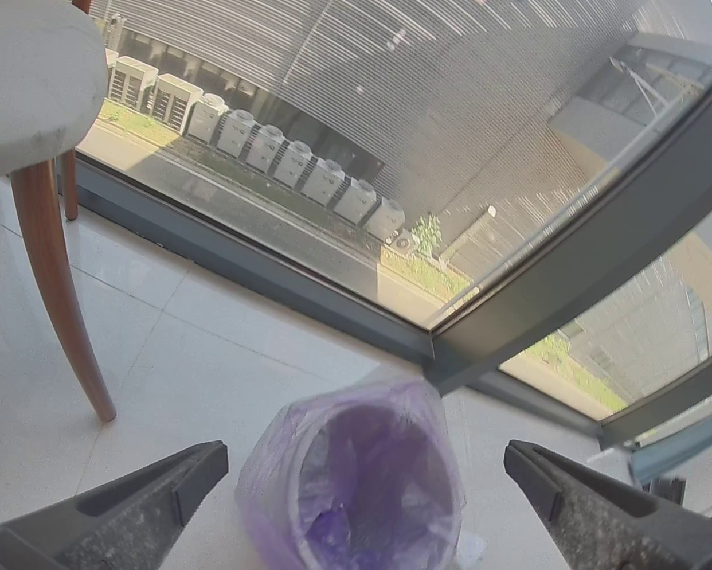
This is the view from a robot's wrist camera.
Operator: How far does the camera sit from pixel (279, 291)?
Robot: It's 611 millimetres away.
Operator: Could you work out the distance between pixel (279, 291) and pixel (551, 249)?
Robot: Roughly 594 millimetres.
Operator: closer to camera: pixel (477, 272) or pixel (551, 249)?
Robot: Pixel (551, 249) is the nearer one.
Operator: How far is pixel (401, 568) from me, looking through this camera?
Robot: Around 247 millimetres.
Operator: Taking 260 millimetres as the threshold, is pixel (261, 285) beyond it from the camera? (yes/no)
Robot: yes
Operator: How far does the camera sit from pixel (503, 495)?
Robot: Roughly 659 millimetres.
